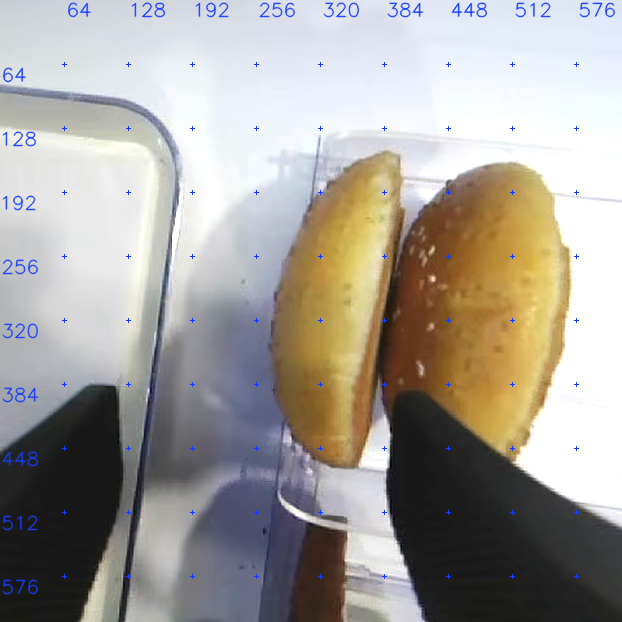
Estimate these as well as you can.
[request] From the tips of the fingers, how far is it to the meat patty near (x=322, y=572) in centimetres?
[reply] 8.3 centimetres.
